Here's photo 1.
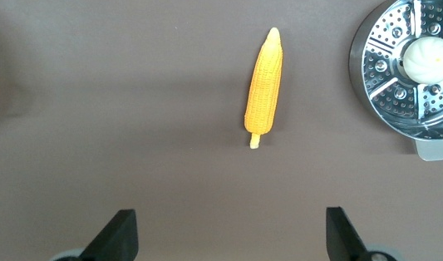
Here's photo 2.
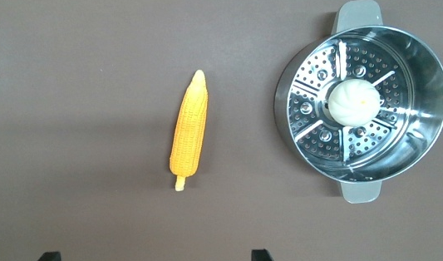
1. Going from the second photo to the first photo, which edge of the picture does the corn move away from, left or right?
left
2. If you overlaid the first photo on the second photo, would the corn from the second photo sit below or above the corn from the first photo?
below
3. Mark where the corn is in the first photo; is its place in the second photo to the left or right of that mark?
left
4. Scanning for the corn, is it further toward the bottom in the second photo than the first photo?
yes
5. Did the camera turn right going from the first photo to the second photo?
yes
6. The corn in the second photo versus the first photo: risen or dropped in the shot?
dropped
